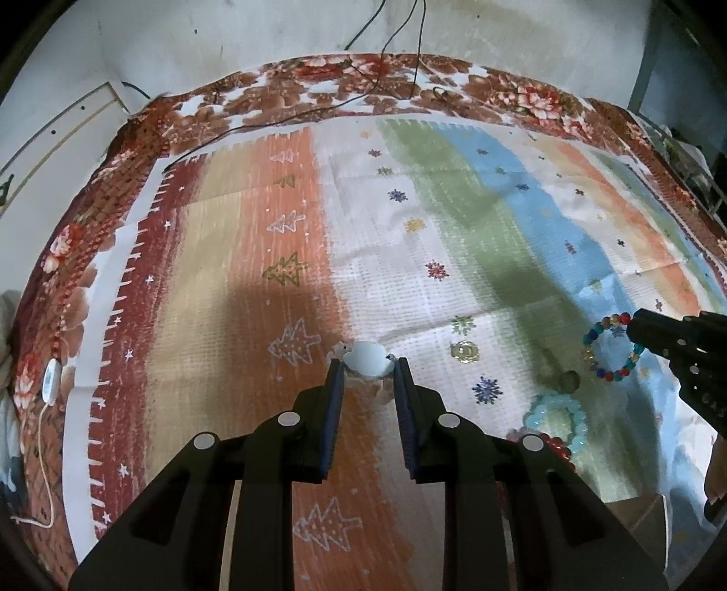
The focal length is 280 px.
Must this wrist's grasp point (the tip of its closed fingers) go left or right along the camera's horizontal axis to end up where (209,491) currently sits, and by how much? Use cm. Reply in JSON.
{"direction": "left", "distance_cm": 3.9}

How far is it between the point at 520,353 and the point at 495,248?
0.383 feet

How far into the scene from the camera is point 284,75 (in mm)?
559

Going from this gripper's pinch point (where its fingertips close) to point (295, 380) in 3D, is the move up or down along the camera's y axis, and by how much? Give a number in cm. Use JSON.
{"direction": "down", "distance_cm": 2.2}

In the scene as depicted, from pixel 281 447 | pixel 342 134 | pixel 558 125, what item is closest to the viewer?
pixel 281 447

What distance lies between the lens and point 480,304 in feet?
0.750

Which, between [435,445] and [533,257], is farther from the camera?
[533,257]

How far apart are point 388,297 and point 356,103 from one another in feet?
1.586

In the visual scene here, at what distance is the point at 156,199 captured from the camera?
315 mm

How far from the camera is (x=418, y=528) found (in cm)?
13.0

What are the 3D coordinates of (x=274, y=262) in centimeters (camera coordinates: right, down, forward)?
(-8.6, -3.5, 24.6)

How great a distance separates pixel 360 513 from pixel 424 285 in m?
0.184

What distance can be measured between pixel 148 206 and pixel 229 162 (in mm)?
145

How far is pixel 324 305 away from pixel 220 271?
0.113m

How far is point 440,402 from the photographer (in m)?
0.088

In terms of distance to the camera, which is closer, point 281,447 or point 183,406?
point 281,447

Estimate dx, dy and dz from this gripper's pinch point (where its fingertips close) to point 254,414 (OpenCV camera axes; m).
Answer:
(-0.078, 0.045, 0.041)

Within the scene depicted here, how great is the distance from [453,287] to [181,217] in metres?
0.332

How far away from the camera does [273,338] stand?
0.205m

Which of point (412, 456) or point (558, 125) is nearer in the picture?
point (412, 456)

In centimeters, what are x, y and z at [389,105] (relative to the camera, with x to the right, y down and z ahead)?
(4.6, -40.9, 48.3)

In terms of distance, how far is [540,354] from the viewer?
20.1 centimetres

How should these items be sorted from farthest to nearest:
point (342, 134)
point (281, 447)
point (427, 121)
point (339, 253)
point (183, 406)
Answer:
point (427, 121) > point (342, 134) > point (339, 253) > point (183, 406) > point (281, 447)

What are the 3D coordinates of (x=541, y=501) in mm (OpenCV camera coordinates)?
(40, 47, 43)

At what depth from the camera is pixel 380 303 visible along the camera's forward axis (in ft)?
0.739

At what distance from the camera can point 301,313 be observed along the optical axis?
0.217m

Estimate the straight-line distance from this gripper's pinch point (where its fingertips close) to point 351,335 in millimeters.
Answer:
79
